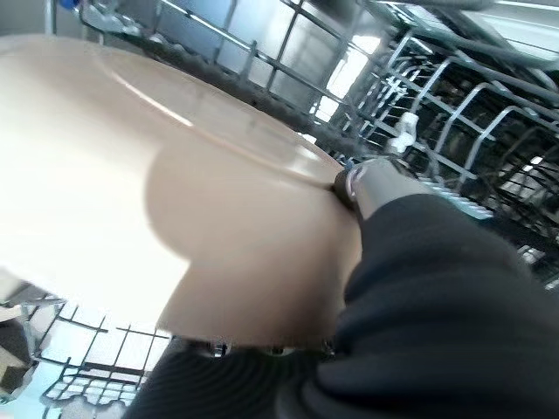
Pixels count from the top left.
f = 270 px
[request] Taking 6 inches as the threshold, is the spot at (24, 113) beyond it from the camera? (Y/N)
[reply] N
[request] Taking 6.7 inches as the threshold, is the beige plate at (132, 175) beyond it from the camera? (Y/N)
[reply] N
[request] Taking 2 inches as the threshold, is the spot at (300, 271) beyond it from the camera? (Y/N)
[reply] Y
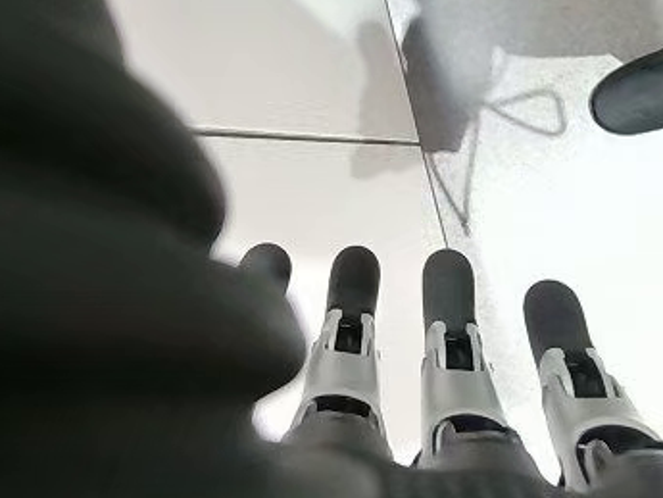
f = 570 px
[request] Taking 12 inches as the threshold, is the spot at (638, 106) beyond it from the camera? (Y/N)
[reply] Y
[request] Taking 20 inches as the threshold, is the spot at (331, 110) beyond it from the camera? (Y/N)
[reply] N
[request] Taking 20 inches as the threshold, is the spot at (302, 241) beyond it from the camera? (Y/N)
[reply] N
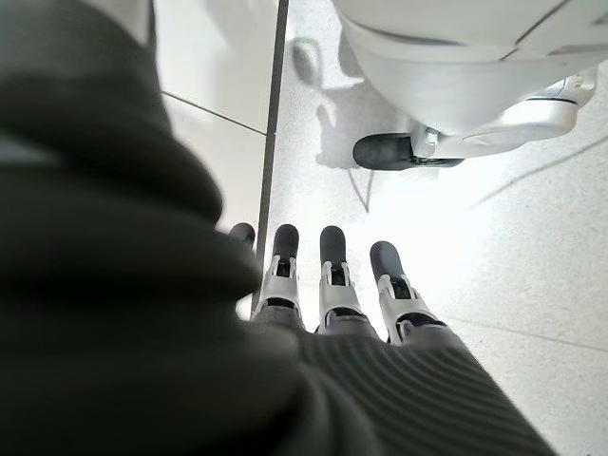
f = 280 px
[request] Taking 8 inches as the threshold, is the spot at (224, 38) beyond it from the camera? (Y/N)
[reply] Y
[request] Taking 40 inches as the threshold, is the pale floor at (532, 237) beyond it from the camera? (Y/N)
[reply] N
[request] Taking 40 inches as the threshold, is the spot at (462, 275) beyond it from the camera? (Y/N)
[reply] N
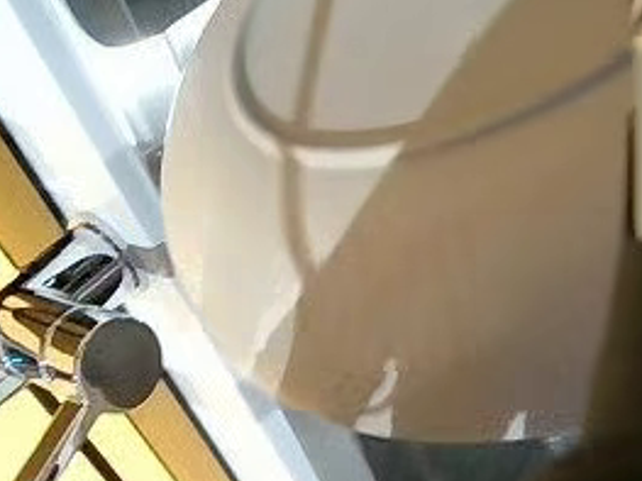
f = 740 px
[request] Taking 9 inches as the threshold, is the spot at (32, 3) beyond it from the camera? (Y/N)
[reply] Y
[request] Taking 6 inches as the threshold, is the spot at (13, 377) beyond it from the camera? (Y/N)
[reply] Y
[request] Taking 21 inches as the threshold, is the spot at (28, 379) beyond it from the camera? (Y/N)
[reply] N
